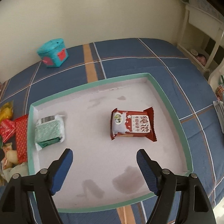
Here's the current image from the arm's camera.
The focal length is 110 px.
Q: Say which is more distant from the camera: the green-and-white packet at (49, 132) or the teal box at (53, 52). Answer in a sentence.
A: Of the green-and-white packet at (49, 132) and the teal box at (53, 52), the one farther from the camera is the teal box.
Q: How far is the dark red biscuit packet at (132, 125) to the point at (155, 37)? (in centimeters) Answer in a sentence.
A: Between the dark red biscuit packet at (132, 125) and the point at (155, 37), the distance is 50.0 cm.
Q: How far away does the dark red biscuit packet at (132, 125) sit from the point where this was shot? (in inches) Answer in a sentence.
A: From the viewpoint of this photo, the dark red biscuit packet at (132, 125) is 6.8 in away.
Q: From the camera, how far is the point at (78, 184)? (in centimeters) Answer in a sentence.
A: The depth of the point at (78, 184) is 14.8 cm.
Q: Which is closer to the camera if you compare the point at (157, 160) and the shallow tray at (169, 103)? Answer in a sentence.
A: Looking at the point at (157, 160) and the shallow tray at (169, 103), what sits nearer the lens is the point at (157, 160).
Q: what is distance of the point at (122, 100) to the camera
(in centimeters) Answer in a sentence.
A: In this image, the depth of the point at (122, 100) is roughly 22.8 cm.
